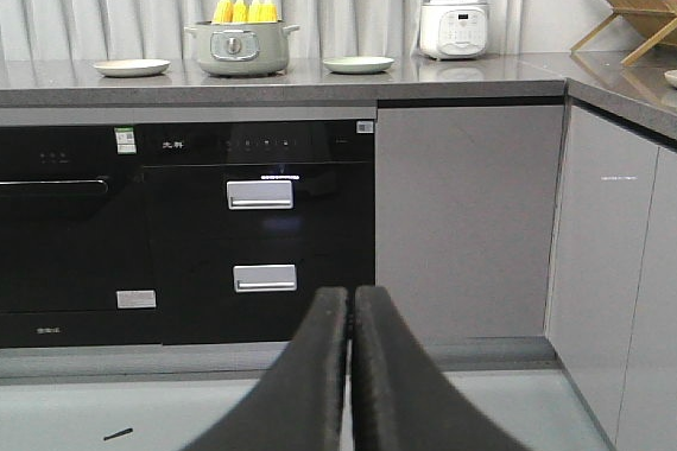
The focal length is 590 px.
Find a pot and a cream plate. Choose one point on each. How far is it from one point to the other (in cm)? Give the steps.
Pot: at (240, 48), depth ≈ 147.2 cm
Cream plate: at (121, 68), depth ≈ 154.0 cm
Offset across the image ≈ 32.2 cm
Depth offset = 154.0 - 147.2 = 6.8 cm
Straight-line distance = sqrt(offset across the image^2 + depth offset^2) = sqrt(32.2^2 + 6.8^2) = 32.9 cm
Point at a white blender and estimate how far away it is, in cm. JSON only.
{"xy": [454, 8], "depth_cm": 176.9}
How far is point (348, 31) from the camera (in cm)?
197.0
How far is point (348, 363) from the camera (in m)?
0.104
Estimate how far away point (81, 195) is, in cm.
148.9
